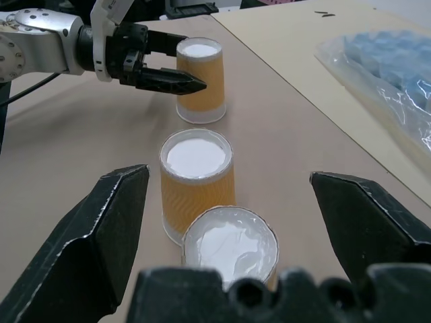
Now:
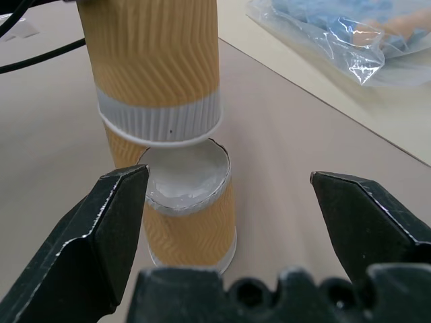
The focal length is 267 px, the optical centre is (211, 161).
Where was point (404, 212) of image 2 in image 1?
on the gripper
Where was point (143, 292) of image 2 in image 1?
on the gripper
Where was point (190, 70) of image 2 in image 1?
moved
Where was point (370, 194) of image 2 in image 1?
on the gripper
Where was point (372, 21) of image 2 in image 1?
out of view
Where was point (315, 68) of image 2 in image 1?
[382, 129]
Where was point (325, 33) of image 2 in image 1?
[399, 94]
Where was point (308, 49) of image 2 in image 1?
[376, 106]
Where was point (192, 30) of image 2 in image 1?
moved
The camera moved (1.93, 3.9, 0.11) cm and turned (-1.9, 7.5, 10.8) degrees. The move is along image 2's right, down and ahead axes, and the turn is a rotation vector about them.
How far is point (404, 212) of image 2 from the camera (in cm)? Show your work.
Same point in image 1: it moves with the camera, so can't triangulate
Depth by eye ≈ 6.5 cm
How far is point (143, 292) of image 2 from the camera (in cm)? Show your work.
Same point in image 1: it moves with the camera, so can't triangulate
Depth by eye ≈ 4.9 cm
